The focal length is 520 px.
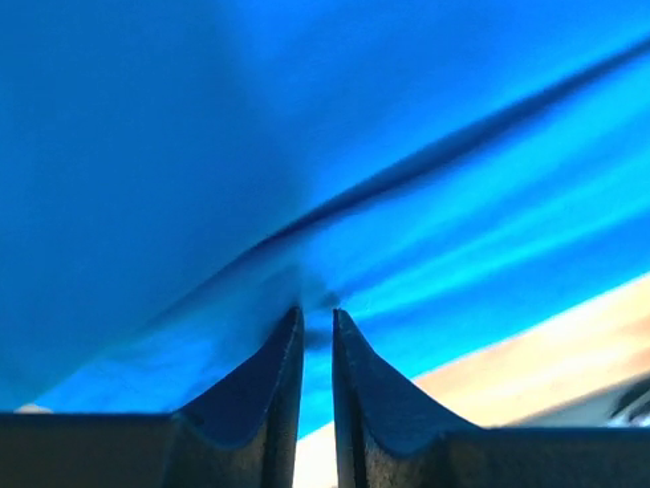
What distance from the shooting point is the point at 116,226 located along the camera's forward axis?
114 millimetres

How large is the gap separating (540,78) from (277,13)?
71 mm

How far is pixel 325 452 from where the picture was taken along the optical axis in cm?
26.8

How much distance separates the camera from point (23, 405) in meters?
0.146

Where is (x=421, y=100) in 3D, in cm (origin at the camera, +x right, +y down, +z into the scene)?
(2.2, -3.3, 12.0)

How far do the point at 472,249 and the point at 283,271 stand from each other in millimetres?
68

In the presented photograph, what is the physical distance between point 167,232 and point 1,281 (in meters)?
0.038

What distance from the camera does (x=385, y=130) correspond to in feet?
0.403

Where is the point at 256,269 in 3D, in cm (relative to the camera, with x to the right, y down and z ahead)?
(-1.9, 0.7, 14.2)

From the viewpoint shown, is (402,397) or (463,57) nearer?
(402,397)

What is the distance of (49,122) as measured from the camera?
94 mm

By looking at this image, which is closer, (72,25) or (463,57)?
(72,25)

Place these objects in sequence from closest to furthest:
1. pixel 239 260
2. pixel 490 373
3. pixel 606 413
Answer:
1. pixel 239 260
2. pixel 490 373
3. pixel 606 413

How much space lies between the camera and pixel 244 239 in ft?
0.427

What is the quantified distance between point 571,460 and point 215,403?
6.0cm

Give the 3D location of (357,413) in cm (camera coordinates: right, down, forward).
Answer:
(0.5, 2.6, 8.0)

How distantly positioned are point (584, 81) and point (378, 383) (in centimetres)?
9.9

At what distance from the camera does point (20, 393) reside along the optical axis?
0.143 m

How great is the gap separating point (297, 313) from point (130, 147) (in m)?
0.064

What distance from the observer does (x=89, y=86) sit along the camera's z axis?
0.091 m

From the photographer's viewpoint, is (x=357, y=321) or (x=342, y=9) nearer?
(x=342, y=9)

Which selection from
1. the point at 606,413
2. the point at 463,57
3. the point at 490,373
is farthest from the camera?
the point at 606,413

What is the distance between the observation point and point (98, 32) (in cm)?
8.5
